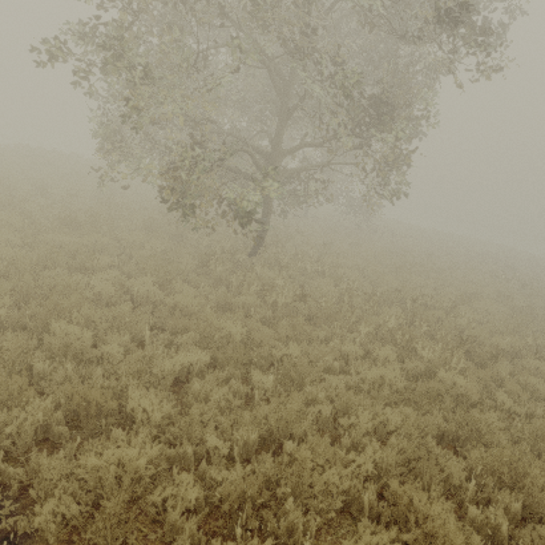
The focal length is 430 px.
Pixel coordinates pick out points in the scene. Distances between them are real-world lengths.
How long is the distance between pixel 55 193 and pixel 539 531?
17.2 meters

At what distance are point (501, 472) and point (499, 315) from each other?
29.1 feet

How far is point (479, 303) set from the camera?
13.7 meters

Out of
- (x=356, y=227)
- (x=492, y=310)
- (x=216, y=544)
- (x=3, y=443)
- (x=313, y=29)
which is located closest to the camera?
(x=216, y=544)

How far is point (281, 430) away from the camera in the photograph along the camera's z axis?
5578 millimetres

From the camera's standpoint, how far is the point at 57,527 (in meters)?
4.13

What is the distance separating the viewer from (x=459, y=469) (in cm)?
521

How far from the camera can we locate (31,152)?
84.2ft

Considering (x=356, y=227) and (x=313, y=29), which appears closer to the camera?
(x=313, y=29)

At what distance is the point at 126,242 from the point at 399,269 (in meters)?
10.1

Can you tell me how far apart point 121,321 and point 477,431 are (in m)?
6.14

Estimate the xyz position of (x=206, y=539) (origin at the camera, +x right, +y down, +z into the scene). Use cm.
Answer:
(-59, 256, 421)

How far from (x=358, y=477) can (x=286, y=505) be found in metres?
1.38

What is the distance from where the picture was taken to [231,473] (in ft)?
14.7

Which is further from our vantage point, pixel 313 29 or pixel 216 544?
pixel 313 29

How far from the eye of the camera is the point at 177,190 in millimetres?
10285

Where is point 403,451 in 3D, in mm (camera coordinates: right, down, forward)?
(1796, 2422, 5558)

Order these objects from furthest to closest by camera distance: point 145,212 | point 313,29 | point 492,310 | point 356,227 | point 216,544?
point 356,227 > point 145,212 > point 492,310 > point 313,29 > point 216,544

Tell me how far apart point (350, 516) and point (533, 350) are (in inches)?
343

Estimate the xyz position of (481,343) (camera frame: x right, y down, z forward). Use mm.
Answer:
(5385, 1829, 10232)

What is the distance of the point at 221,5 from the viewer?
9524 millimetres

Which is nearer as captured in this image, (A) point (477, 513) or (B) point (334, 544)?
(B) point (334, 544)
